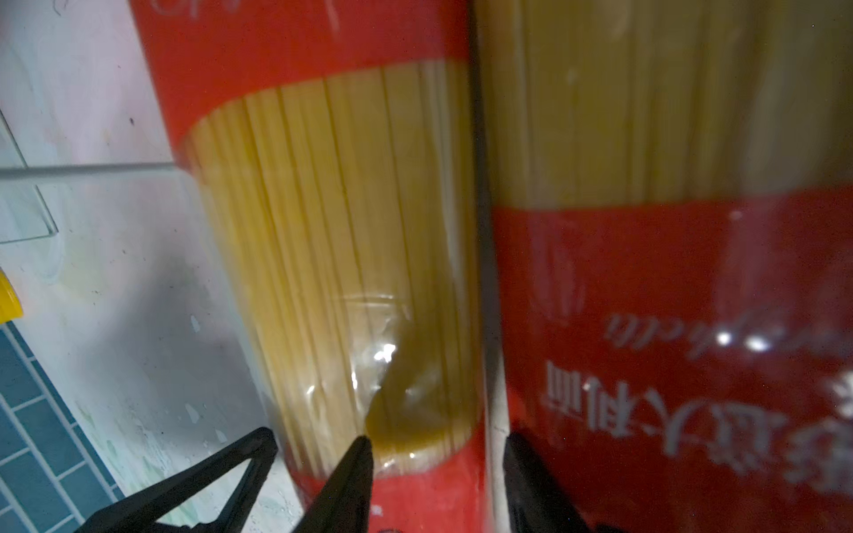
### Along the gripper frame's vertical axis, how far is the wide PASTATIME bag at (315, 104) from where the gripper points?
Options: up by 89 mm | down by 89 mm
up by 89 mm

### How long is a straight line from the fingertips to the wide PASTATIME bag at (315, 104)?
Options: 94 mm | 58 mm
94 mm

